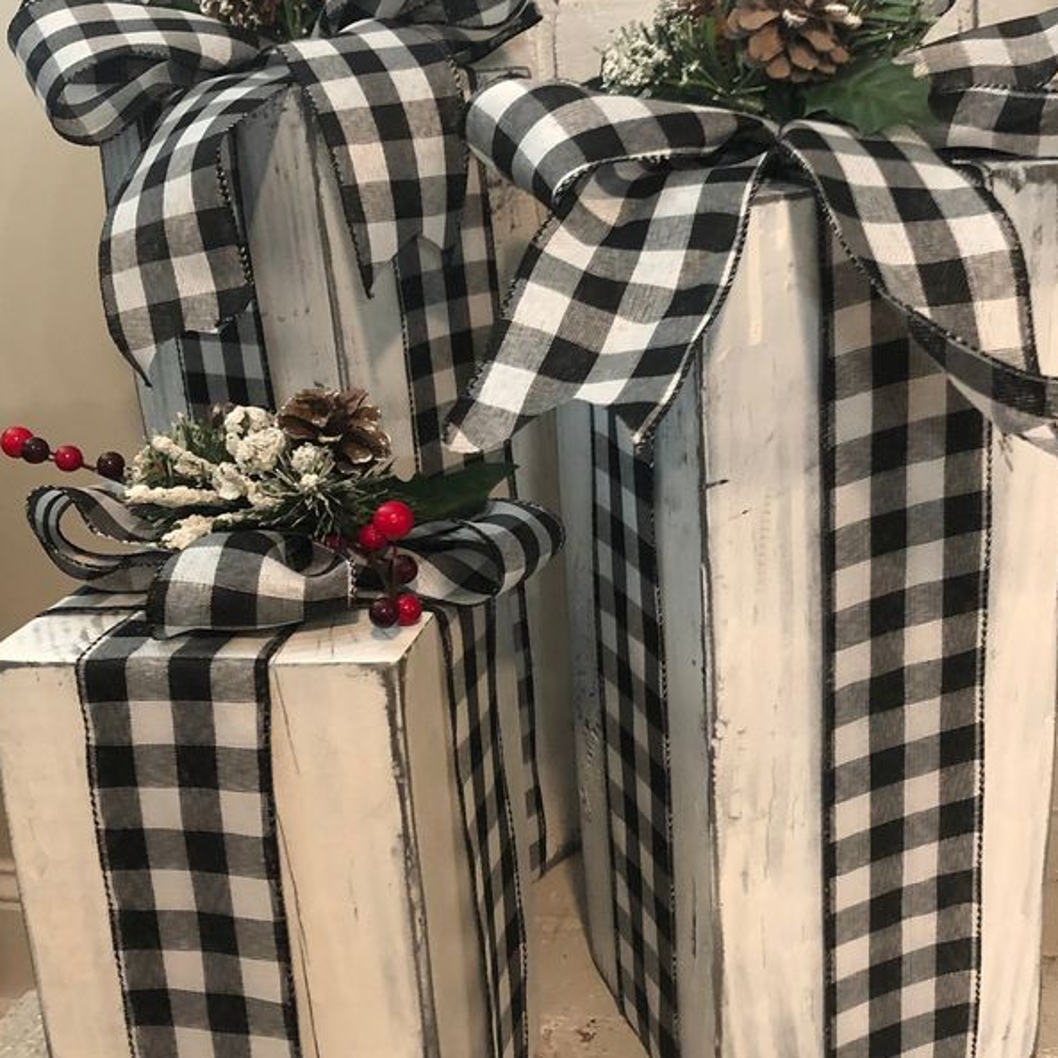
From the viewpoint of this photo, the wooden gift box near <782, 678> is 35.0 in away.
